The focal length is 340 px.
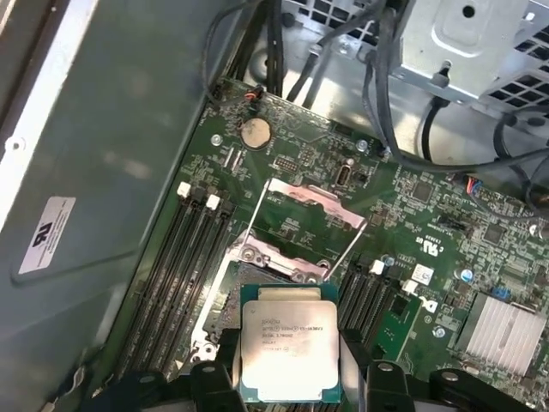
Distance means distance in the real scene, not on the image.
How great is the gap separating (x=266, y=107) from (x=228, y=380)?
0.183 m

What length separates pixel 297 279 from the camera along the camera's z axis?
230 millimetres

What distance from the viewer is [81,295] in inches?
6.92

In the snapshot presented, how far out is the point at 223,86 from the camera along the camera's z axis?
0.769ft

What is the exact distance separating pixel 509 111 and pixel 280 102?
6.72 inches

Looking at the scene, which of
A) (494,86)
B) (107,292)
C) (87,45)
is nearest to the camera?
(87,45)

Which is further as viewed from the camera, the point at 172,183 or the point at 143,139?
the point at 172,183

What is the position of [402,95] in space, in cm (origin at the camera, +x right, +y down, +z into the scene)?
(9.6, -8.4, 25.1)

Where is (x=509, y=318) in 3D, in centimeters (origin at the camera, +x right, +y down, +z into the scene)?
(16.1, 7.3, 22.8)

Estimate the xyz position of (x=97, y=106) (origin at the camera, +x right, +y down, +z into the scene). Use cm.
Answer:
(-6.2, -3.7, 12.0)

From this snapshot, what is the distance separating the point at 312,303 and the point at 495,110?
8.46 inches

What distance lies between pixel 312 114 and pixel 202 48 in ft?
0.276

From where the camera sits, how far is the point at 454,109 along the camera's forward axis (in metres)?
0.251

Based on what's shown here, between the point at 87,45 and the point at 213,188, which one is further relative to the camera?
the point at 213,188

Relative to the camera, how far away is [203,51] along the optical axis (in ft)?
0.652

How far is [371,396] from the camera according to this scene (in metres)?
0.092

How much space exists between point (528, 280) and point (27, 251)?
0.966ft

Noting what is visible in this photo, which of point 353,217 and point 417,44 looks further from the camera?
point 353,217

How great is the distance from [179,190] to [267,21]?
0.458 ft

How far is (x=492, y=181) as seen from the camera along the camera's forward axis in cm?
25.0

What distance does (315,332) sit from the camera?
5.95 inches

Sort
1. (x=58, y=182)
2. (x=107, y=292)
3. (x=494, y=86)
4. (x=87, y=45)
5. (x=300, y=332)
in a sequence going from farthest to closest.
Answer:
(x=494, y=86), (x=107, y=292), (x=300, y=332), (x=58, y=182), (x=87, y=45)

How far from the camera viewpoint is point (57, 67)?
8.8cm
